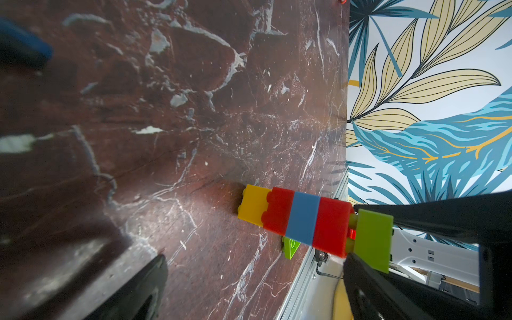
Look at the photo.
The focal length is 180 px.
Of the two ends of the x-interval covering the marble and the blue brick at (x=301, y=221), which, right or left, is set by the marble?
Answer:
left
Tap the marble on its right side, camera view. Does the marble end up farther or closer, relative to the oblong red plastic brick at (x=280, y=197)?
Answer:
farther
